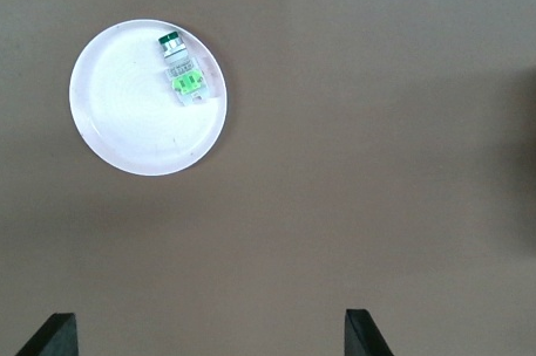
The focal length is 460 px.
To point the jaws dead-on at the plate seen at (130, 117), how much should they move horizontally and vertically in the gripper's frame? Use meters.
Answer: left by 0.127 m, up by 0.066 m
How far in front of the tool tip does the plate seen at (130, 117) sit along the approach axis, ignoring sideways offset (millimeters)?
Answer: 396 mm
